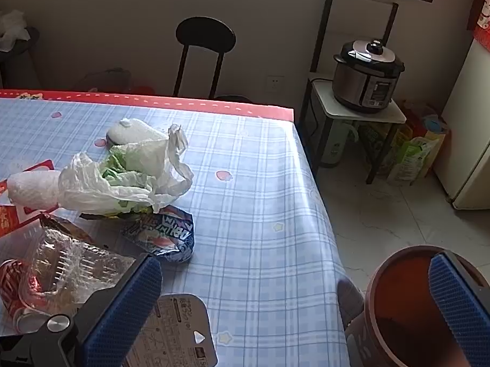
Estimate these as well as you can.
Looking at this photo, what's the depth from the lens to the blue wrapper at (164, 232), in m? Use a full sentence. From where the picture was taken, the blue wrapper at (164, 232) is about 0.444 m away.
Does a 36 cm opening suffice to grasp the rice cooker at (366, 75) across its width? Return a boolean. True
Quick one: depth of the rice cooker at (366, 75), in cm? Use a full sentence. From the lens, the rice cooker at (366, 75) is about 126.4 cm away.
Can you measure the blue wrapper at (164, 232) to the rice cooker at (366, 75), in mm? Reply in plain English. Straight-line distance, the blue wrapper at (164, 232) to the rice cooker at (366, 75): 1050 mm.
